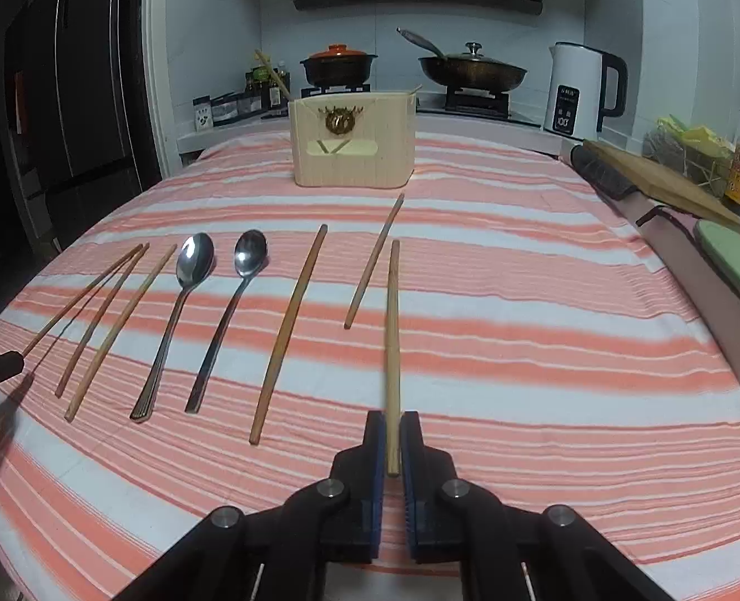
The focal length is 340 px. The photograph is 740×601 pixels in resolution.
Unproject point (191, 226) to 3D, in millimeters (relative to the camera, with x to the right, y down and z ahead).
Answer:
(-225, -97, 384)

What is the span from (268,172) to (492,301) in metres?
0.45

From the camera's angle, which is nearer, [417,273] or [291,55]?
[417,273]

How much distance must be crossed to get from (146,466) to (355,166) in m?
0.41

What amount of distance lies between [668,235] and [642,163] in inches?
11.08

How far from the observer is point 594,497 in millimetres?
114

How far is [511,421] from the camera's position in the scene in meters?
0.16

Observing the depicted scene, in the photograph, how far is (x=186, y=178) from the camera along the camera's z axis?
1.956 feet

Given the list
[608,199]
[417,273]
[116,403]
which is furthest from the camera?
[608,199]

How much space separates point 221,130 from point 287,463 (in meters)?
0.93

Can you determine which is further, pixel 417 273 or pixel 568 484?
pixel 417 273

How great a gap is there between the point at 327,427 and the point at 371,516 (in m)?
0.11

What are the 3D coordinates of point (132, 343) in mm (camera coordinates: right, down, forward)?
(-186, 29, 218)

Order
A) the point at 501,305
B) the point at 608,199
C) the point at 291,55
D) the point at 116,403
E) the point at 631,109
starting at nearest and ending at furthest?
1. the point at 116,403
2. the point at 501,305
3. the point at 608,199
4. the point at 631,109
5. the point at 291,55

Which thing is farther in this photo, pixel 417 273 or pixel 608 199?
pixel 608 199

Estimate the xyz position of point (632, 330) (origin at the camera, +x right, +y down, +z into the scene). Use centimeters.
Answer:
(19.8, 1.8, 20.2)

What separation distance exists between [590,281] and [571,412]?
0.15m

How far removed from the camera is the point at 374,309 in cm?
23.6

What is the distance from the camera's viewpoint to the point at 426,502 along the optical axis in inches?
2.55

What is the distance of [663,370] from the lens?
6.58 inches

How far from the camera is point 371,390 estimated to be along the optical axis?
0.18m

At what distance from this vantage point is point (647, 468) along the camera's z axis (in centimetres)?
11.8

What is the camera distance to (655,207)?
10.77 inches
